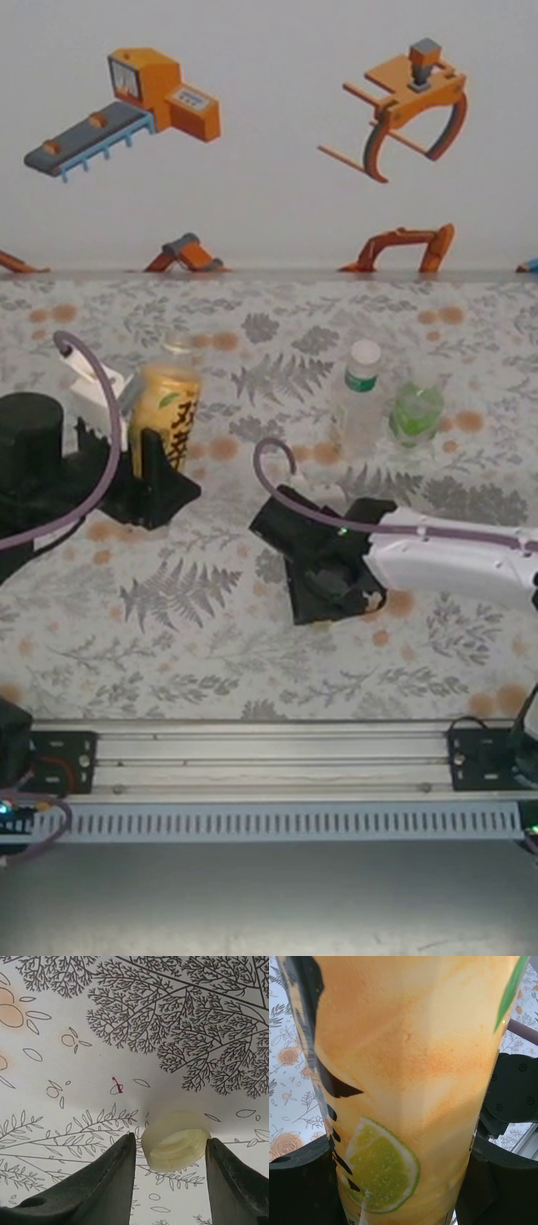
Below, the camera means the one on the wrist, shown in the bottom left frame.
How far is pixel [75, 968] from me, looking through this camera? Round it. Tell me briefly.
I'd estimate 5 in.
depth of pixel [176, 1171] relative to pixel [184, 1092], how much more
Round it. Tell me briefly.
by 1 in
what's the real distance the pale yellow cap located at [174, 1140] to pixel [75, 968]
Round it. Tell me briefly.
I'd say 3 in.
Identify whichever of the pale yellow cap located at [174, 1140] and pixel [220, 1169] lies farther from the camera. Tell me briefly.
That's the pale yellow cap located at [174, 1140].
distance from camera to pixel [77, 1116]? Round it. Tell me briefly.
Around 6 in.
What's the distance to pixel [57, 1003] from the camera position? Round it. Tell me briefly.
5 in, roughly.
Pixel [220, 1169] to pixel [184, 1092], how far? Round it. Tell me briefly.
I get 2 in.
